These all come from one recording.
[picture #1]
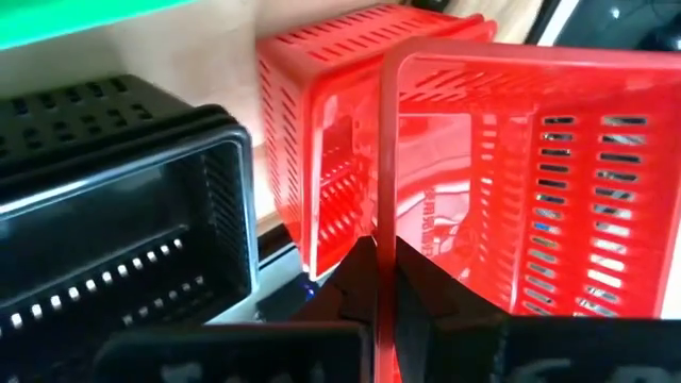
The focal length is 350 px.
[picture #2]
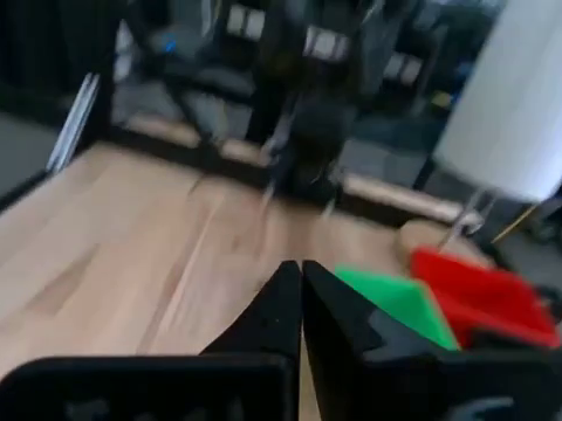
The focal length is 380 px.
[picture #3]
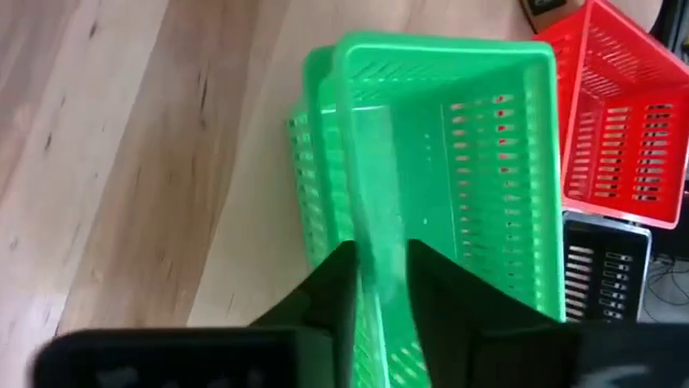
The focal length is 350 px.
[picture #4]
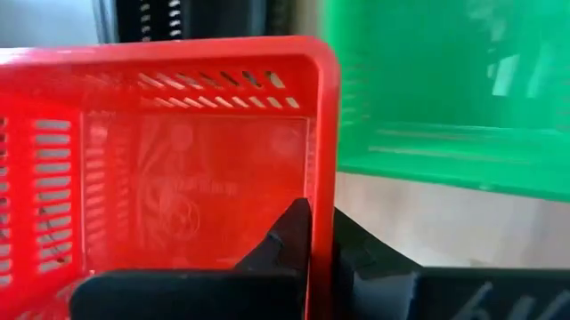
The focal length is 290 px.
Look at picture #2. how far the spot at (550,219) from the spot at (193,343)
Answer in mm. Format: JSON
{"value_mm": 3638}
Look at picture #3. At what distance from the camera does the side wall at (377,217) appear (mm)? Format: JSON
{"value_mm": 172}
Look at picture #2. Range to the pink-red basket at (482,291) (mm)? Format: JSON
{"value_mm": 538}
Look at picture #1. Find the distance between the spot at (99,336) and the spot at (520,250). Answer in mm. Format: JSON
{"value_mm": 235}
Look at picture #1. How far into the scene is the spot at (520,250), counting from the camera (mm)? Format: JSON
{"value_mm": 199}
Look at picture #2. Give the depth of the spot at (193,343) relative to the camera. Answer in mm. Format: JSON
{"value_mm": 367}
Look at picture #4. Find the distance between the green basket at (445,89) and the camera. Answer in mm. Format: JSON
{"value_mm": 178}
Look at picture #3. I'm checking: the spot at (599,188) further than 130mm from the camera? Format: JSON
{"value": true}
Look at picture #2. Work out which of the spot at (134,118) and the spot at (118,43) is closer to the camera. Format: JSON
{"value": "spot at (118,43)"}
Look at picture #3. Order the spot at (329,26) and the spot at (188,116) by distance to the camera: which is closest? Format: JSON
{"value": "spot at (188,116)"}
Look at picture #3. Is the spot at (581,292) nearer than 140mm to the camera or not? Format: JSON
{"value": false}
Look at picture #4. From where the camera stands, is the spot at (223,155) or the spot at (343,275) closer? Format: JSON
{"value": "spot at (343,275)"}
